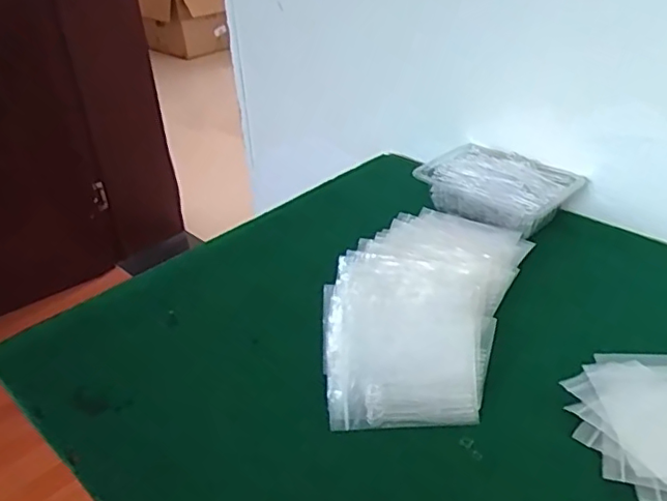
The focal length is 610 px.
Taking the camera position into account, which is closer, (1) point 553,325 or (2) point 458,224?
(1) point 553,325

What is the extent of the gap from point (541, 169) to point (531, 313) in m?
0.223

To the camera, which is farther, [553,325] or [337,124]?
[337,124]

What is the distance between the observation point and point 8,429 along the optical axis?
153.5cm

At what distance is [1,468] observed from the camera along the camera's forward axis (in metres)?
1.455

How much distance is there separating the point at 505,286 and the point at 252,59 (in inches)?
26.41

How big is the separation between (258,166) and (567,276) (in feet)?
2.108

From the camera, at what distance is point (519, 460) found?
0.469 m

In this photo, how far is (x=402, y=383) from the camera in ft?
1.634

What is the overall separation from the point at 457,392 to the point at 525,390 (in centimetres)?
6.5

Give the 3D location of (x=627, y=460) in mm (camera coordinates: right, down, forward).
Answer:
(214, 153, 443)

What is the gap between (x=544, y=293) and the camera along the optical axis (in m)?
0.629

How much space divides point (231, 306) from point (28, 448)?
45.01 inches

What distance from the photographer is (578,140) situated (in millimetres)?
766

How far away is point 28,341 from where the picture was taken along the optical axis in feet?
1.807

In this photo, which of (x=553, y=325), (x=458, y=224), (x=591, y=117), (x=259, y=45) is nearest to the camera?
(x=553, y=325)

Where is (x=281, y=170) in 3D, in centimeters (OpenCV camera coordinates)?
(-9.7, -14.8, 111.9)

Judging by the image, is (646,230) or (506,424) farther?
(646,230)

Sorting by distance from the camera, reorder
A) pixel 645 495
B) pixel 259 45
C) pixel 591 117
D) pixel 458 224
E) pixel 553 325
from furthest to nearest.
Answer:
pixel 259 45
pixel 591 117
pixel 458 224
pixel 553 325
pixel 645 495

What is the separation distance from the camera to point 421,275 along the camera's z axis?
555 mm

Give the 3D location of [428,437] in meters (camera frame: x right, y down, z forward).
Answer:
(0.077, 0.152, 0.491)

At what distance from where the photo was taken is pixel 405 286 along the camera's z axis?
54.1cm
